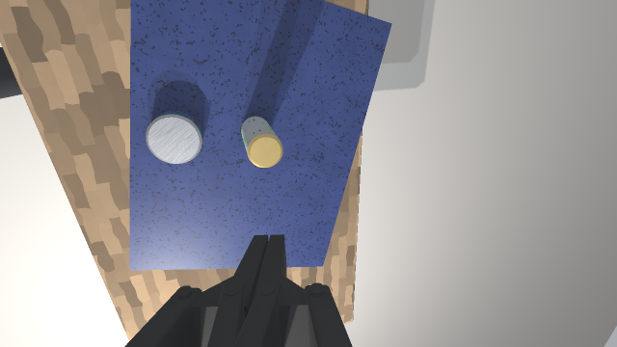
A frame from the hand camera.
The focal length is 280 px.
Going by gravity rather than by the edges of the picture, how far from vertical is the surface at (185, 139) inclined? Approx. 90°.
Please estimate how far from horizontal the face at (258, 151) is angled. Approx. 0°.
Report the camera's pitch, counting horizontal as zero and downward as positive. Approx. 62°.
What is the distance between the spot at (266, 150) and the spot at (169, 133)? Approx. 17.4 centimeters.
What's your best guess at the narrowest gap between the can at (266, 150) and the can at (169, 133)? Approx. 6.7 centimeters.
